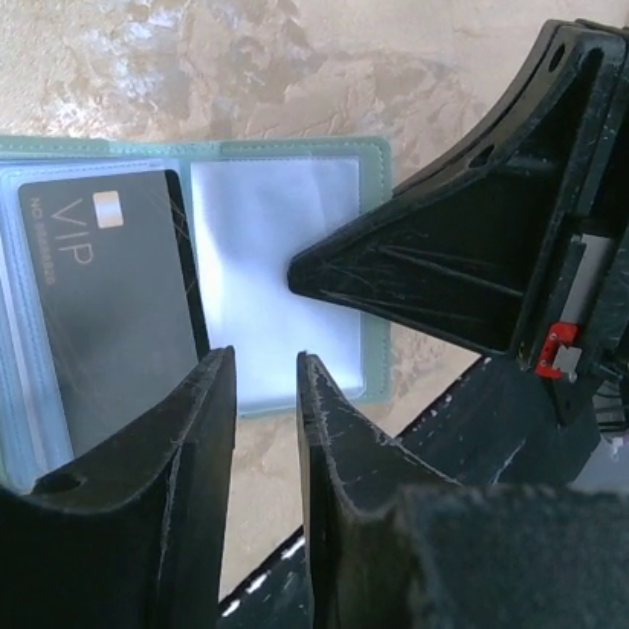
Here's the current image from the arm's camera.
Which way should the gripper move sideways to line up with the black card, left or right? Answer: left
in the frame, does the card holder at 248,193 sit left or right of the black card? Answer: right
